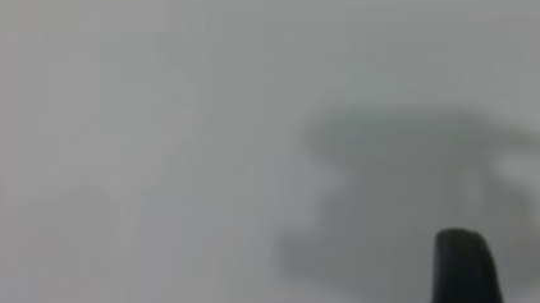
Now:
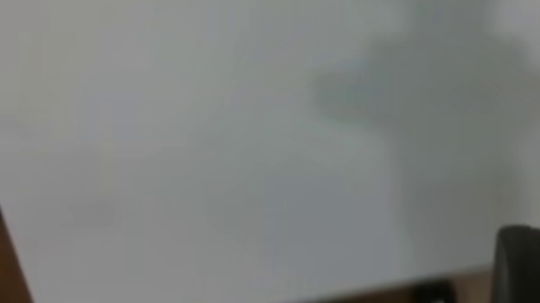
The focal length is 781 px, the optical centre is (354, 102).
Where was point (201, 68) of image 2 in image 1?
[215, 46]
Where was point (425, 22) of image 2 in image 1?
[479, 47]
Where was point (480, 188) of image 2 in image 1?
[501, 251]
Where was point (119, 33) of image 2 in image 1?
out of view
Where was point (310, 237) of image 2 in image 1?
[288, 268]
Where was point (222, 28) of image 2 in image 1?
[249, 7]
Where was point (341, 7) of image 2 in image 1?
[388, 11]
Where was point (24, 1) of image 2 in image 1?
out of view
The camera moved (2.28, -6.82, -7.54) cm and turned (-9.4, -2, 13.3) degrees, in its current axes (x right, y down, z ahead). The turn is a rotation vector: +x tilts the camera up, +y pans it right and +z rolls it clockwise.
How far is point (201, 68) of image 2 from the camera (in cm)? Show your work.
Same point in image 1: (215, 46)
Lens distortion: small
Corrected for the turn = (215, 46) rotated by (9.4, 2, -13.3) degrees = (216, -52)
Disparity in y = -52 - 68 = -120 px
Pixels from centre = -52 - 102 = -154 px
Depth = (focal length * move down - pixels from centre * move ahead) / disparity = (781 * (-6.82) - (-154) * (-7.54)) / (-120) = (-5326.42 - 1161.16) / (-120) = -6487.58 / (-120) = 54.1 cm
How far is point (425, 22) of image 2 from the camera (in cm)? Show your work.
Same point in image 1: (479, 47)
Lens distortion: small
Corrected for the turn = (479, 47) rotated by (9.4, 2, -13.3) degrees = (479, -116)
Disparity in y = -116 - 22 = -138 px
Pixels from centre = -116 - 102 = -218 px
Depth = (focal length * move down - pixels from centre * move ahead) / disparity = (781 * (-6.82) - (-218) * (-7.54)) / (-138) = (-5326.42 - 1643.72) / (-138) = -6970.14 / (-138) = 50.5 cm
